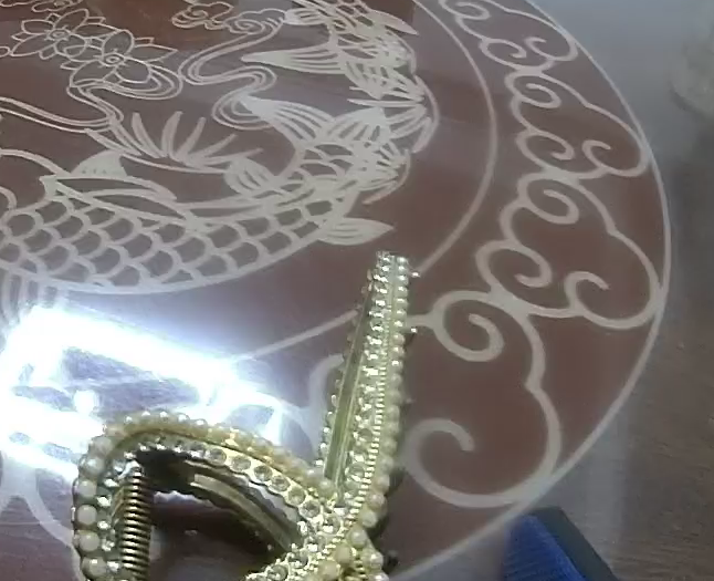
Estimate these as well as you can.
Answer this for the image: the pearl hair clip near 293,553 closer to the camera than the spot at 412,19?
Yes.

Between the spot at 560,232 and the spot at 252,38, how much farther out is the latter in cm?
Around 3.3 cm.

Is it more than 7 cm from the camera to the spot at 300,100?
Yes.

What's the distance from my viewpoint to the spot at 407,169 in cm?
Around 16.3 cm.

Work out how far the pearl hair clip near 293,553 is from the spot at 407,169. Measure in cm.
Around 10.4 cm.

